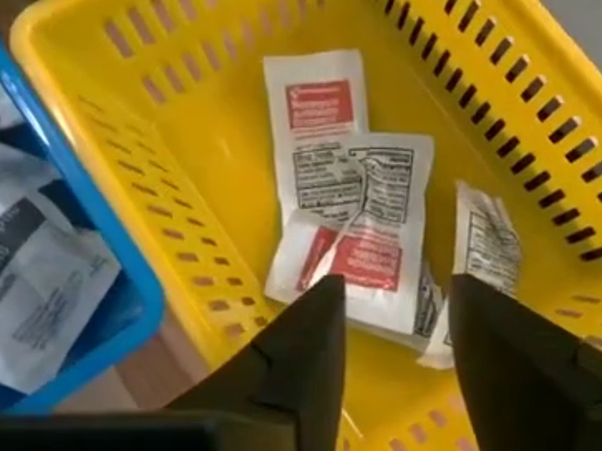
**What's the spatial distance between the red-and-white packets at <360, 219> and the point at <377, 50>?
A) 10.2 in B) 1.2 in C) 5.0 in D) 2.4 in**
D) 2.4 in

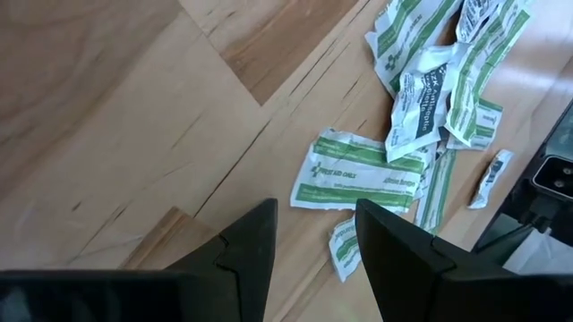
**What's the spatial distance between the green-and-white strip at <363, 173> and the point at <491, 147>?
A) 3.1 in B) 7.1 in C) 10.6 in D) 4.7 in**
B) 7.1 in

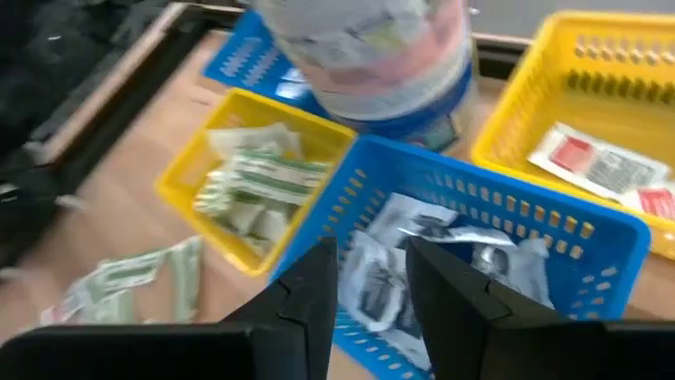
**What's the spatial distance between the blue bin at <496, 265> and the point at <486, 361>?
A) 16.7 in B) 4.9 in C) 2.7 in D) 9.1 in**
B) 4.9 in

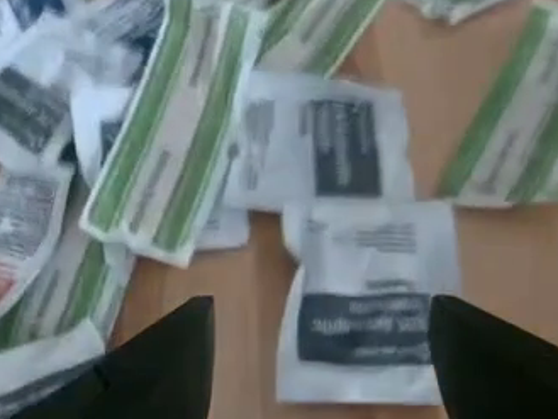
**What's the spatial distance between the white square packet at <367, 319> and the point at <453, 195>?
A) 1.0 in B) 1.8 in**
B) 1.8 in

